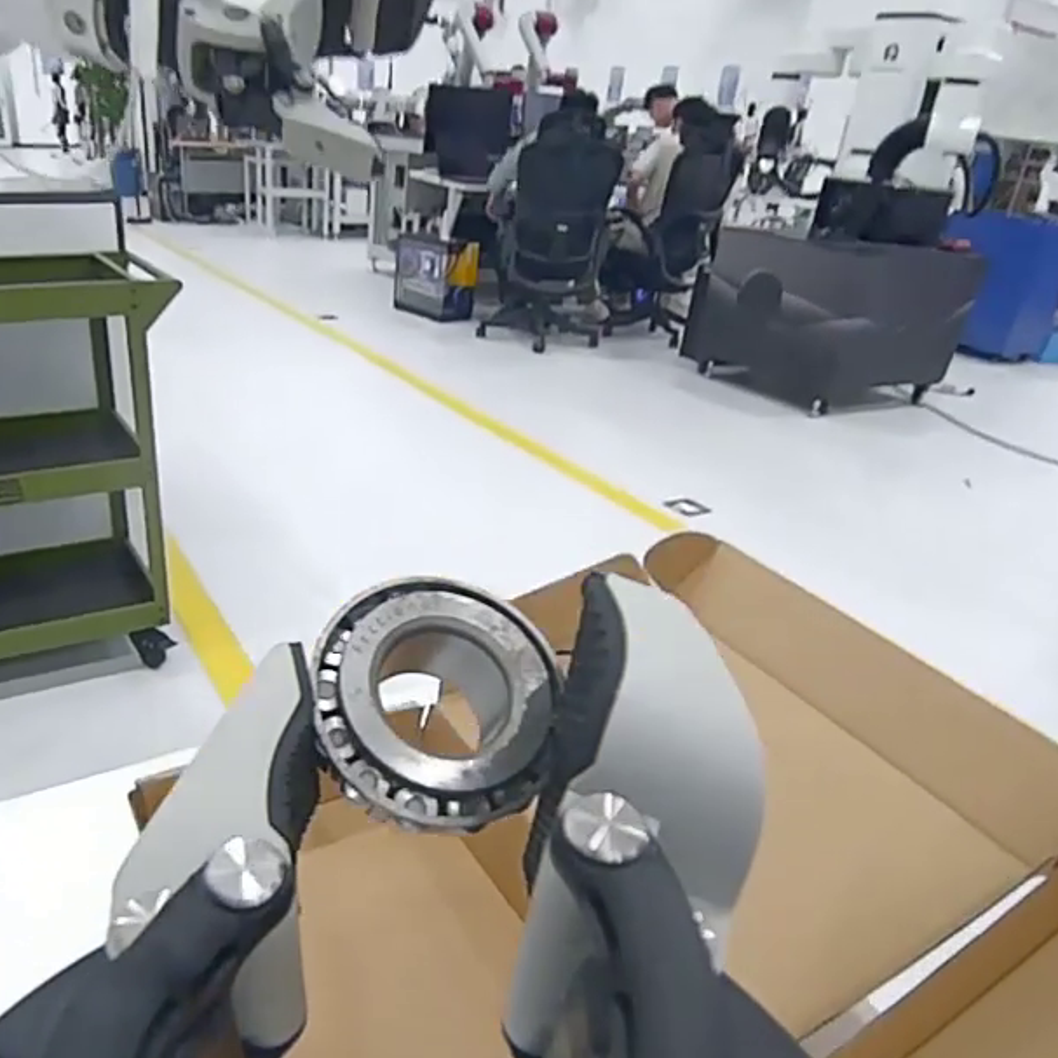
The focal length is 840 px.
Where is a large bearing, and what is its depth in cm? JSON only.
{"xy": [459, 635], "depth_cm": 12.2}
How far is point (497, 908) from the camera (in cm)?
53.1
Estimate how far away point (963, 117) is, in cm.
289.7
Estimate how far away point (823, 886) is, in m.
0.446
